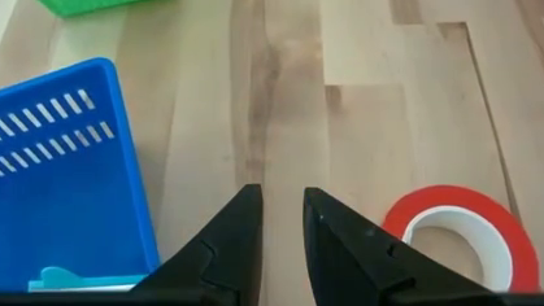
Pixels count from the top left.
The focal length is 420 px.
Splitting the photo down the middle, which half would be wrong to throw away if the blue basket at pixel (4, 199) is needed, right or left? Left.
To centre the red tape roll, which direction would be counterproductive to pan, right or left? Left.
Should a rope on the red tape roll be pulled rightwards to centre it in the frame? No.
